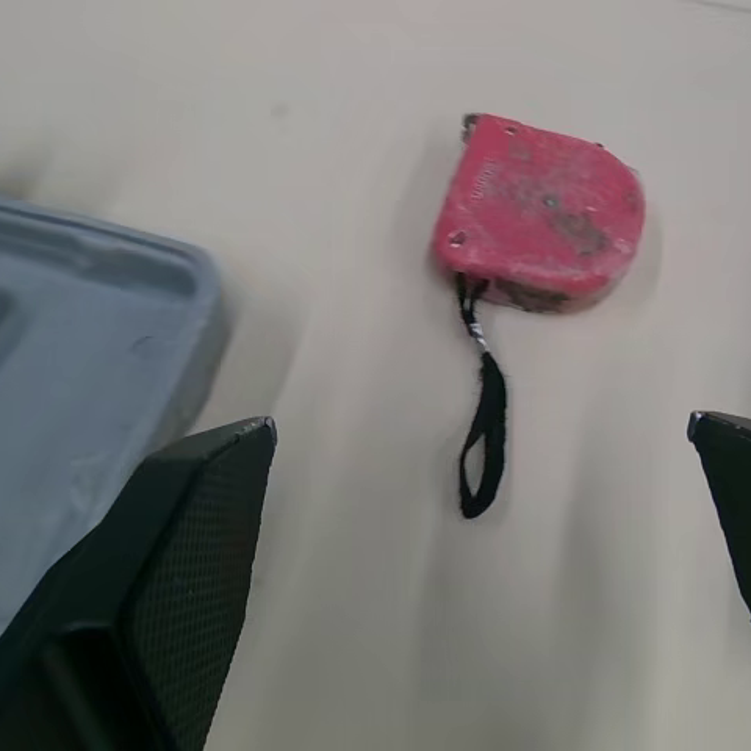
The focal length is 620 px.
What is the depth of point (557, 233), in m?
0.173
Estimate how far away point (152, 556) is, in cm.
6.1
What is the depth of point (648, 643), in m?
0.141
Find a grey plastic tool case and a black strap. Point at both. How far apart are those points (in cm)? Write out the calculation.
Grey plastic tool case: pixel (74, 329), depth ≈ 15.9 cm
Black strap: pixel (488, 421), depth ≈ 16.1 cm
Offset across the image ≈ 11.2 cm
Depth offset = 16.1 - 15.9 = 0.2 cm
Total distance = sqrt(offset across the image^2 + depth offset^2) = sqrt(11.2^2 + 0.2^2) = 11.2 cm
